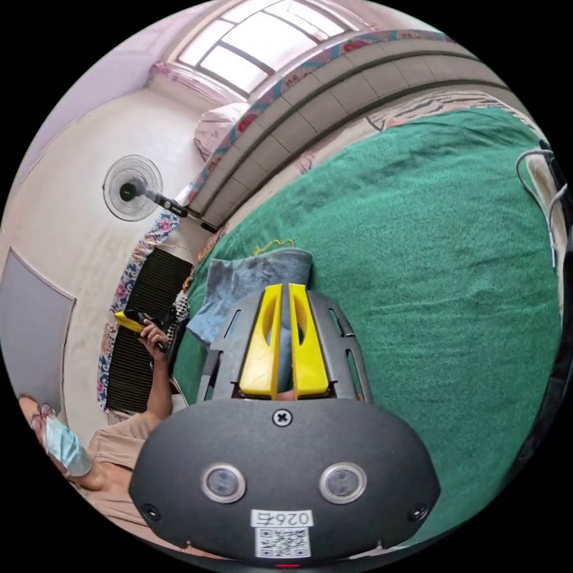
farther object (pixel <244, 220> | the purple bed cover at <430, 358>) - not visible
the green bed cover at <430, 250> depth estimate - 8 inches
